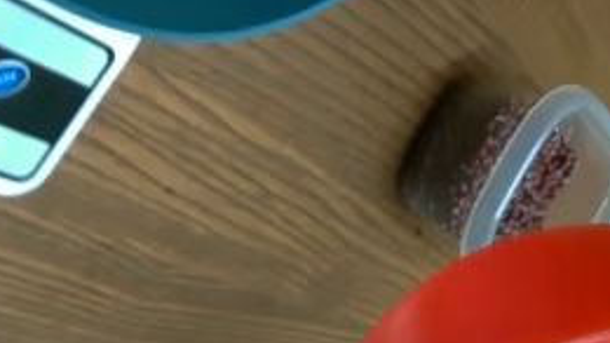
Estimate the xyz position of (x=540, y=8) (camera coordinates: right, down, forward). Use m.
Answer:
(0.145, -0.100, 0.458)

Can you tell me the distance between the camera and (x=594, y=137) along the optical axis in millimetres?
447

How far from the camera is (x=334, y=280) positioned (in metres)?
0.435

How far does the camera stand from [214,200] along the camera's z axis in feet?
1.135

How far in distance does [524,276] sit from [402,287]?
1.353 ft

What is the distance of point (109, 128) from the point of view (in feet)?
0.965

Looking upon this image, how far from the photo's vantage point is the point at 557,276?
0.082 m

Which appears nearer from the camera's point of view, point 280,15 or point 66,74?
point 280,15

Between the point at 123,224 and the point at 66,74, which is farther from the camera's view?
the point at 123,224

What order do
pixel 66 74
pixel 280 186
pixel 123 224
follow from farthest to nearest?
pixel 280 186 > pixel 123 224 > pixel 66 74

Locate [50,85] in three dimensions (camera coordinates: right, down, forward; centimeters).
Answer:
(-8.1, -2.8, 24.9)

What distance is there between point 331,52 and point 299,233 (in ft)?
0.320

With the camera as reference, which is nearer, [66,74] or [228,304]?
[66,74]

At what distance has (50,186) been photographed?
11.34 inches

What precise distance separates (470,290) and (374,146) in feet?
1.064

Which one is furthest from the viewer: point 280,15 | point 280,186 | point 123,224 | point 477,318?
point 280,186

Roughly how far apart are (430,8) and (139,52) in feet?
0.547

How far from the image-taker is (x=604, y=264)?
8.1cm

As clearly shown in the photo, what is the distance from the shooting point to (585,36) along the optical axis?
0.511 metres

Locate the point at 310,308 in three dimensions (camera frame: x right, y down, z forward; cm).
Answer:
(0.4, 7.7, 43.3)

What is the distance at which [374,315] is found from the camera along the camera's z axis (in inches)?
18.99

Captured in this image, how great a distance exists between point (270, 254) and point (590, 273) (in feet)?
1.026
